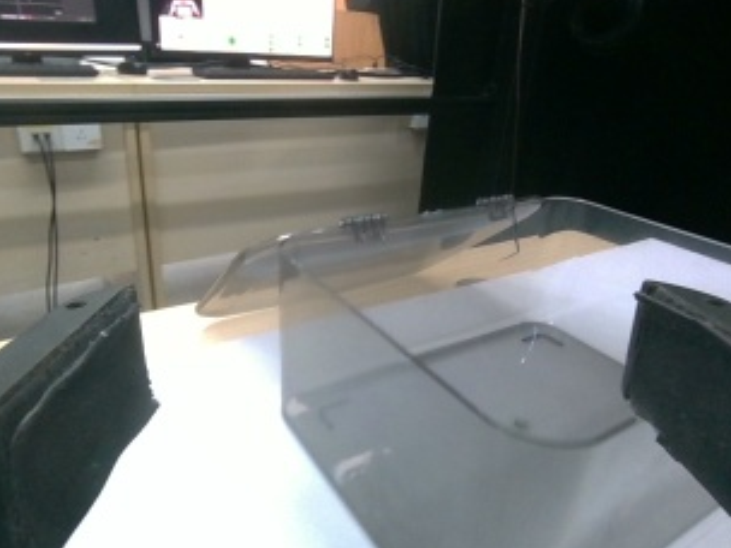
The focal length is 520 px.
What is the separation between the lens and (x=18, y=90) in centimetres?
103.6

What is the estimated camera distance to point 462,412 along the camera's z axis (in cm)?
15.2

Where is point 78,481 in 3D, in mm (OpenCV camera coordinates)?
(-39, 28, 68)

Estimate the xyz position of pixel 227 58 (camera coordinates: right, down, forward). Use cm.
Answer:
(-43.8, -67.9, 161.4)

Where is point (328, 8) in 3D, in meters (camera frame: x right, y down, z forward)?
(-0.126, -0.881, 1.716)

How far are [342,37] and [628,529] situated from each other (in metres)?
1.905

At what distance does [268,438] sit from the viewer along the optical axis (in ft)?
0.874

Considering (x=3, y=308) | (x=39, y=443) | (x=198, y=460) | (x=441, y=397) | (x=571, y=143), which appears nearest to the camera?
(x=39, y=443)

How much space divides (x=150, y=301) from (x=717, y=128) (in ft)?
4.770

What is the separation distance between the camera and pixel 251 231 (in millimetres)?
1581

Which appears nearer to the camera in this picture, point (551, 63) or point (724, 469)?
point (724, 469)

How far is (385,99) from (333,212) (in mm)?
564

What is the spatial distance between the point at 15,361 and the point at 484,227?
309 mm

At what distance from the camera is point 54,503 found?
63mm

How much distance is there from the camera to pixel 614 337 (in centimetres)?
36.2

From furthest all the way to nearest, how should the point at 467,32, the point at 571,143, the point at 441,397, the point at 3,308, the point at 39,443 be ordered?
the point at 3,308 → the point at 571,143 → the point at 467,32 → the point at 441,397 → the point at 39,443

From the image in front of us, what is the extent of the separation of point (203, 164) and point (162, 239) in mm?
237

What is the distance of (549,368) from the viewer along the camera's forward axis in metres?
0.349

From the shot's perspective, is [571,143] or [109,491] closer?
[109,491]

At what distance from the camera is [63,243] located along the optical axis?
124.8 cm

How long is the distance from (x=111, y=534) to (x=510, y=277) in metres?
0.290

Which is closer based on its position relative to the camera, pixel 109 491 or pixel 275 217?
pixel 109 491

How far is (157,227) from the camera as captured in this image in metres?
1.405
